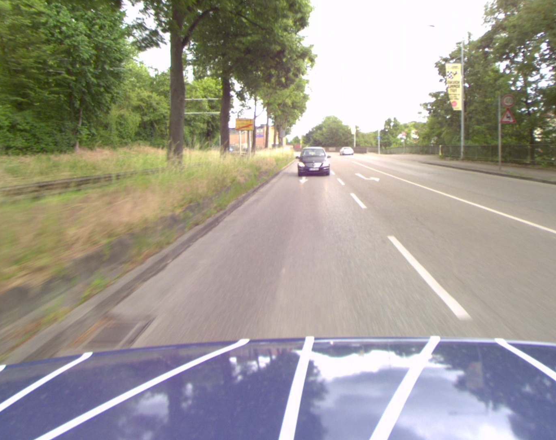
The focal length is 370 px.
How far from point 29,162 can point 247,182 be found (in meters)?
16.5

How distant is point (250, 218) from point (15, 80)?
2056cm

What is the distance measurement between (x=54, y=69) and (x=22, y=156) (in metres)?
5.65

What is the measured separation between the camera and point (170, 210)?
701 cm

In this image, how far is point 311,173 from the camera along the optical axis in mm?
19893

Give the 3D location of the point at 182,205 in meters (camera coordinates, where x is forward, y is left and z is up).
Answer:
(7.73, 1.88, 0.34)

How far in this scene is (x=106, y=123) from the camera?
3281cm

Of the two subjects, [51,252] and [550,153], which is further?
[550,153]

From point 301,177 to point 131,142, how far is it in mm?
23872

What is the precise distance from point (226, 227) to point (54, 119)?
24.9 meters

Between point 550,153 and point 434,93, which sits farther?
point 434,93

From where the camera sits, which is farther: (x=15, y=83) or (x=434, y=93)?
(x=434, y=93)

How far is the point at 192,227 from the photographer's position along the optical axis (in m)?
7.24

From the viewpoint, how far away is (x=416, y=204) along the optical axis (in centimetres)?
999

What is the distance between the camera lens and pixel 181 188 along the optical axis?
333 inches

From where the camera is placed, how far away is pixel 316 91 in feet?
111

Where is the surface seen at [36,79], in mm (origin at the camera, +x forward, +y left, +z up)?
(26566, 17035, 10037)

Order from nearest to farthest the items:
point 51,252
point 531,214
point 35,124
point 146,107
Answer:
1. point 51,252
2. point 531,214
3. point 35,124
4. point 146,107

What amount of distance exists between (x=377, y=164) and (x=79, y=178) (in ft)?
68.0

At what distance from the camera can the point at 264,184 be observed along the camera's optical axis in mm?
15600

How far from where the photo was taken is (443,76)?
29.3m

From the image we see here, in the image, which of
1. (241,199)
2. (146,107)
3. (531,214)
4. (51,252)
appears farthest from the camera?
(146,107)

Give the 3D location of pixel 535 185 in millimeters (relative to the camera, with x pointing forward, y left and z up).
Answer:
(13015, -9669, 1248)
